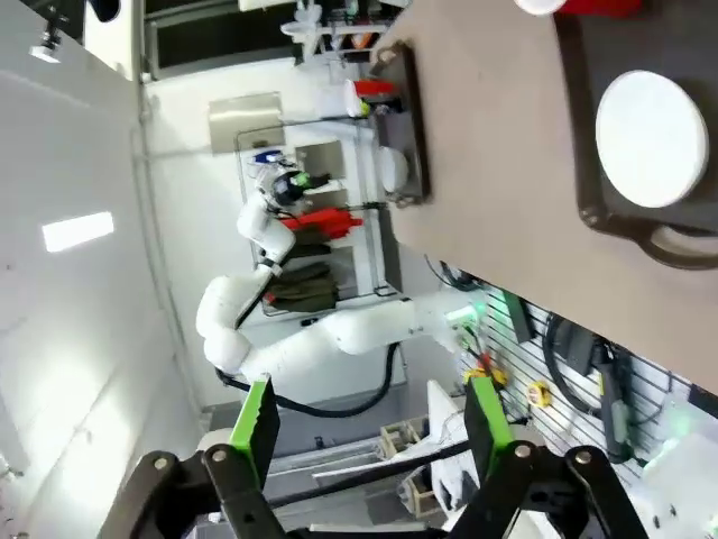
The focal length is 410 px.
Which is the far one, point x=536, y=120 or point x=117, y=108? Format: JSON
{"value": "point x=117, y=108"}
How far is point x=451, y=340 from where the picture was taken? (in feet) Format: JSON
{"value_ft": 3.5}
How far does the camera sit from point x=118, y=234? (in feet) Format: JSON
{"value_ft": 9.0}
